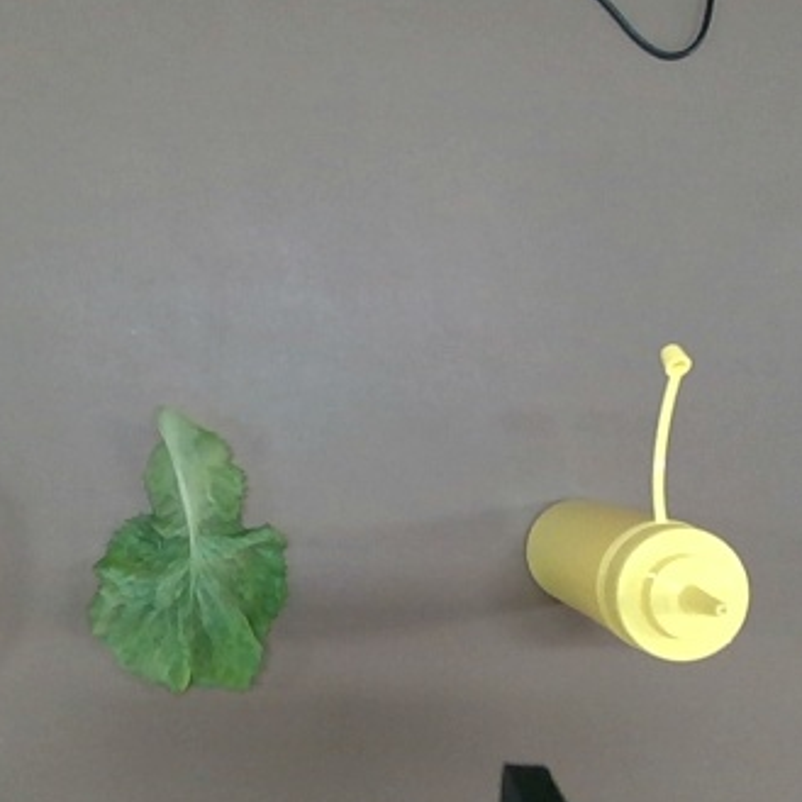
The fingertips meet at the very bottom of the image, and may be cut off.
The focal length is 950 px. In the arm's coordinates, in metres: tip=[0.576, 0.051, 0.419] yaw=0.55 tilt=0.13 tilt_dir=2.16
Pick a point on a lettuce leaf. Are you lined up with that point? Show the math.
Lettuce leaf: at (191, 588)
Spot straight below the gripper: (273, 552)
Gap right in the picture ≈ -0.049 m
Gap up in the picture ≈ -0.020 m
Picture right, in the arm's axes = (cos(yaw), sin(yaw)) = (cos(0.55), sin(0.55)) = (0.853, 0.523)
Picture up, in the arm's axes = (-sin(yaw), cos(yaw)) = (-0.523, 0.853)
Move = gap right × picture right + gap up × picture up = -0.049 × (0.853, 0.523) + (-0.020) × (-0.523, 0.853) = (-0.031, -0.043) m
New position = tip + move = (0.576, 0.051) + (-0.031, -0.043) = (0.545, 0.008) m
Length of the move = √((-0.031)² + (-0.043)²) = 0.053 m
Lined up (within 0.02 m)? 0.053 ≥ 0.02, so no
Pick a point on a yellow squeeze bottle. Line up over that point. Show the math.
Yellow squeeze bottle: at (627, 581)
Spot straight below the gripper: (273, 552)
Gap right in the picture ≈ 0.162 m
Gap up in the picture ≈ -0.001 m
Picture right, in the arm's axes = (cos(yaw), sin(yaw)) = (cos(0.55), sin(0.55)) = (0.853, 0.523)
Picture up, in the arm's axes = (-sin(yaw), cos(yaw)) = (-0.523, 0.853)
Move = gap right × picture right + gap up × picture up = 0.162 × (0.853, 0.523) + (-0.001) × (-0.523, 0.853) = (0.139, 0.084) m
New position = tip + move = (0.576, 0.051) + (0.139, 0.084) = (0.715, 0.135) m
Length of the move = √(0.139² + 0.084²) = 0.162 m
Lined up before the move (within 0.02 m)? 0.162 ≥ 0.02, so no
